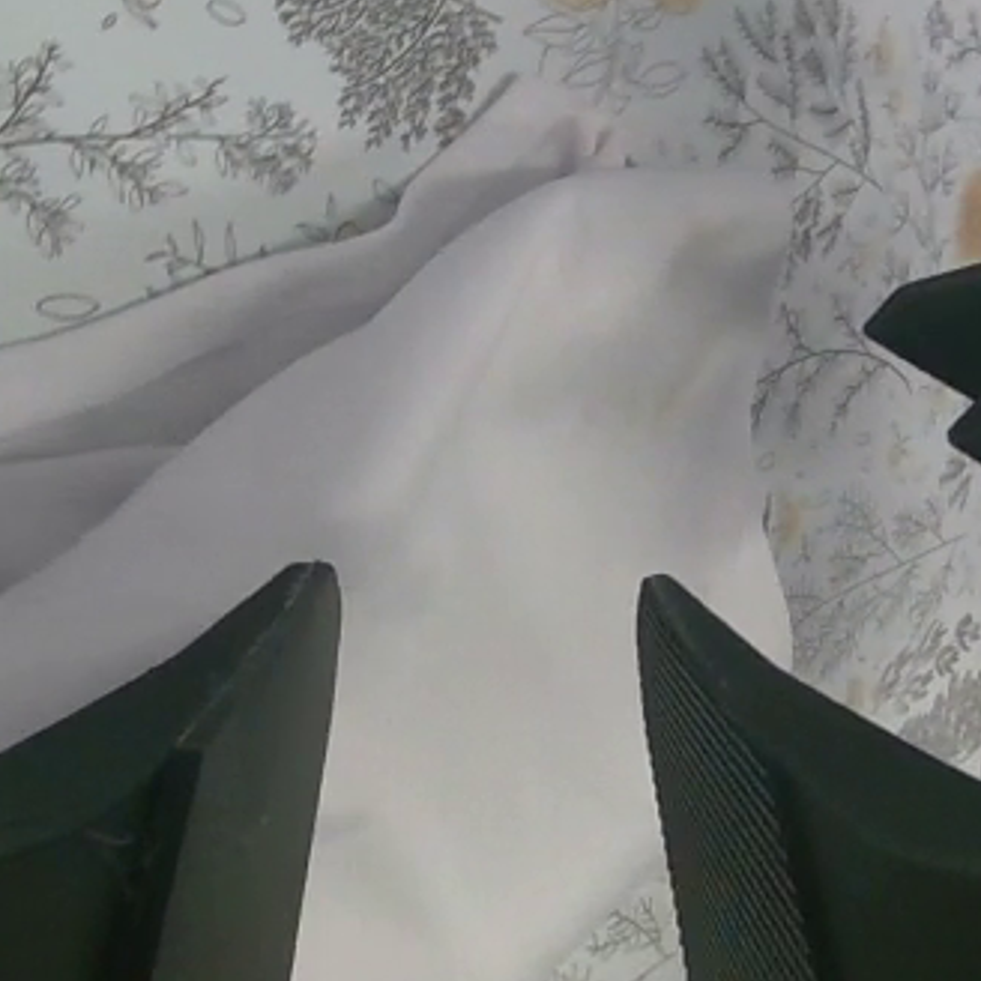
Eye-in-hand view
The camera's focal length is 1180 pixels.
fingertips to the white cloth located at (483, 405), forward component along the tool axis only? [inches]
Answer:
3.1
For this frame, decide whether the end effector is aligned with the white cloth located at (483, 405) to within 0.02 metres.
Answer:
No
